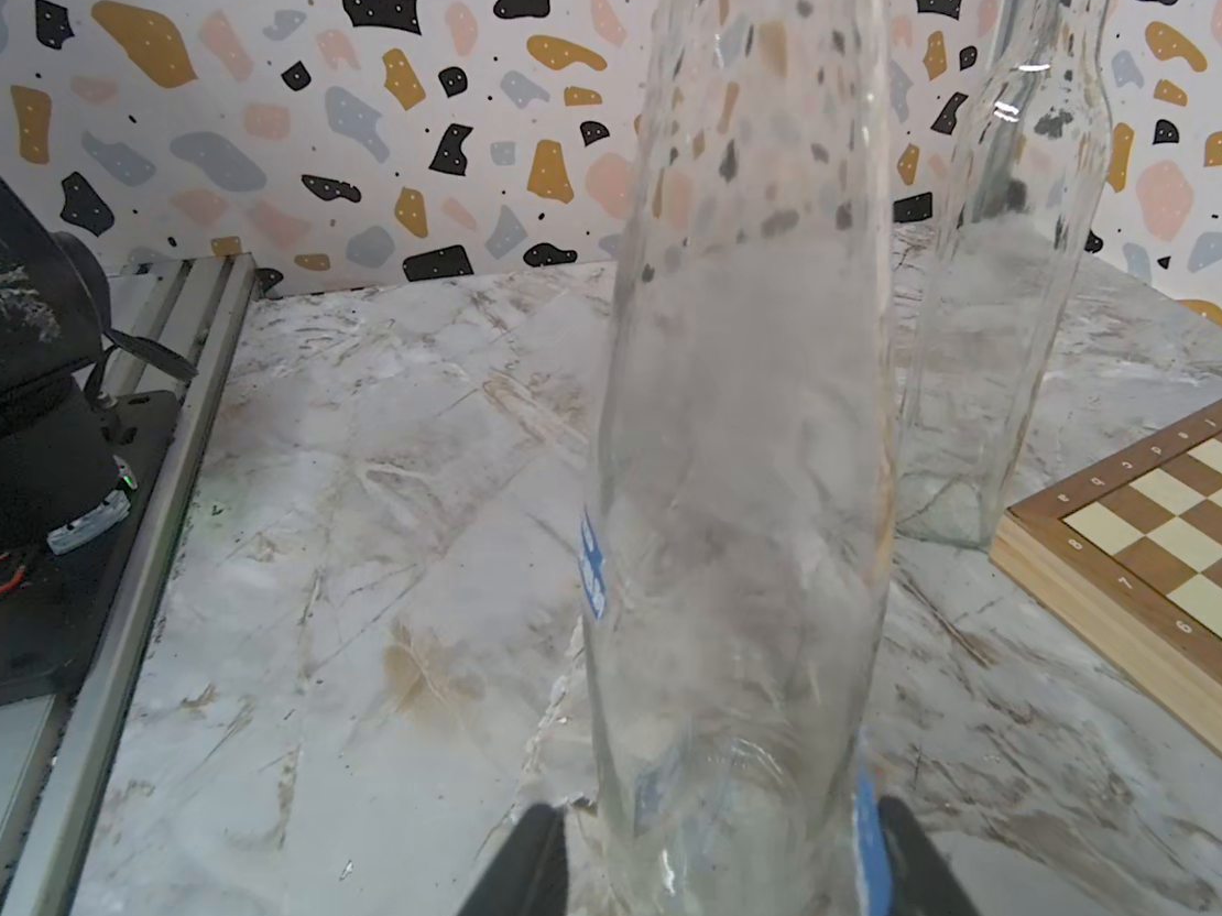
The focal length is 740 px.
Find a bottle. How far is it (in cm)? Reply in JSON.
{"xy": [1035, 130], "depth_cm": 27.4}
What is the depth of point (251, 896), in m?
0.234
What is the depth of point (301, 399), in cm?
45.3
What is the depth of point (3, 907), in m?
0.229
